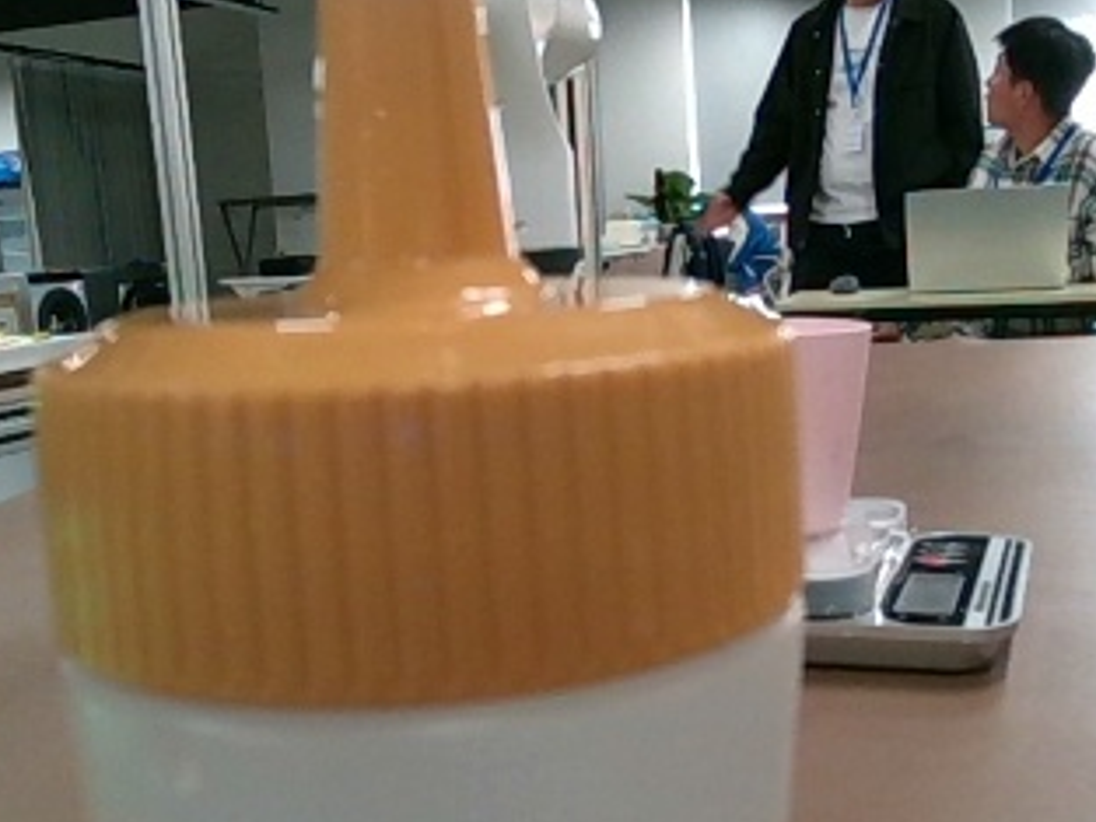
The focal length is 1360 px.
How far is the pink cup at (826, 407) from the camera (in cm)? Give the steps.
Actual size ≈ 8.5 cm
Edges: (826, 320), (826, 529)
Size in the image = 529 - 320 = 209 px
Depth = focal length * actual size / size in the image = 1360 * 8.5 / 209 = 55.3 cm
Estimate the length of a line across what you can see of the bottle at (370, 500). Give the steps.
Actual size ≈ 5.0 cm
Edges: (43, 500), (796, 500)
Size in the image = 796 - 43 = 753 px
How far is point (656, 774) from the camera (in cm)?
8.6
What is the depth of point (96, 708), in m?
0.089
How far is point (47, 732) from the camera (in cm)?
47.4
